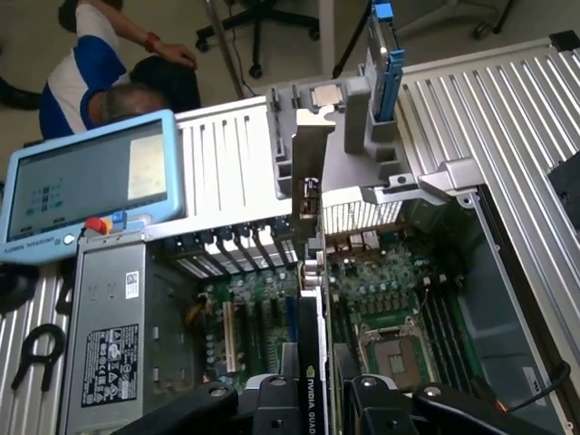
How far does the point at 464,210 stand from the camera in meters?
0.347

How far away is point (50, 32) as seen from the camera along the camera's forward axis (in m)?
2.116

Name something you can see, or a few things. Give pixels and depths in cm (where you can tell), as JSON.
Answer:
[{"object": "motherboard", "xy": [381, 281], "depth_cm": 46.4}, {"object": "person", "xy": [91, 72]}, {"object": "gpu", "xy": [313, 362], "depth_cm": 13.1}, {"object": "teach pendant", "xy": [91, 182], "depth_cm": 57.2}]

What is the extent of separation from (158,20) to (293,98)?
1.847m

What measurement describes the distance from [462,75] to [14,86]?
228.4cm

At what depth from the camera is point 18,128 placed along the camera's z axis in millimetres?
1861

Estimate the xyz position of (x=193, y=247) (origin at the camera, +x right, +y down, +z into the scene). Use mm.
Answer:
(-106, 29, 393)

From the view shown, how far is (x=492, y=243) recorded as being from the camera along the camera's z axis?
12.43 inches

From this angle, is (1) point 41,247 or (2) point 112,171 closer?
(1) point 41,247

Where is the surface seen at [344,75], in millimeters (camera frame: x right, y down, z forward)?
(266, -700, 1703)

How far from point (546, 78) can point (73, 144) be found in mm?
805

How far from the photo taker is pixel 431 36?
1.777 metres

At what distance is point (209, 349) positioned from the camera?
451 mm

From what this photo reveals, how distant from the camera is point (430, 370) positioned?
41.4 cm

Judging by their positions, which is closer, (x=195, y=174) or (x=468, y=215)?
(x=468, y=215)

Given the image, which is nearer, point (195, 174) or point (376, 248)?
point (376, 248)

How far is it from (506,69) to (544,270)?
1.168 feet

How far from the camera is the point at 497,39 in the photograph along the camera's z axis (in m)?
1.715
